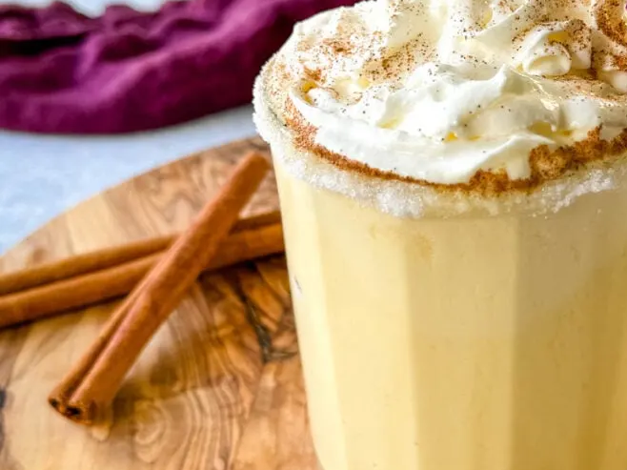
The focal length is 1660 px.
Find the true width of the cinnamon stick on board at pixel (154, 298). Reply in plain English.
1cm wide.
